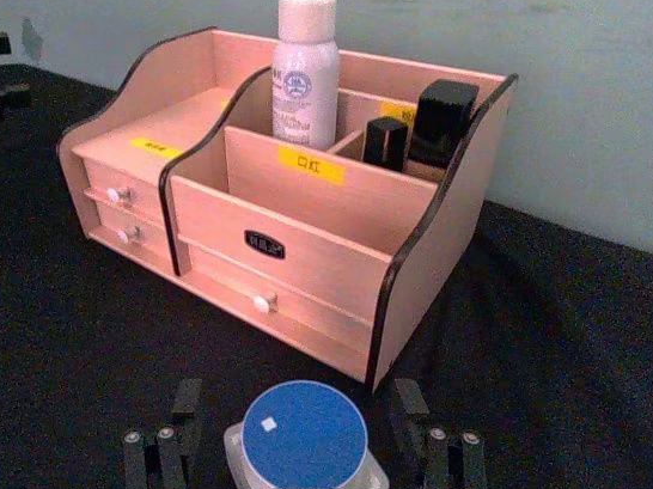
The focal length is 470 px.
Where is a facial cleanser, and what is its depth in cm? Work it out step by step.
Pixel: (306, 71)
Edges: (272, 66), (339, 66)
Span in pixels = 339 - 272 = 67 px
Actual span ≈ 4.3 cm
Distance from the camera = focal length × actual span / span in pixels = 470 × 4.3 / 67 = 30.2 cm
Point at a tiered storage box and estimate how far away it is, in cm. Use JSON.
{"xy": [291, 246], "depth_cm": 27.4}
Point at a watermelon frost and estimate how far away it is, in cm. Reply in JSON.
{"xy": [304, 436], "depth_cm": 19.9}
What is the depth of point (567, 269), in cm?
35.7
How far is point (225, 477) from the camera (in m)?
0.240
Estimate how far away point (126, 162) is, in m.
0.346
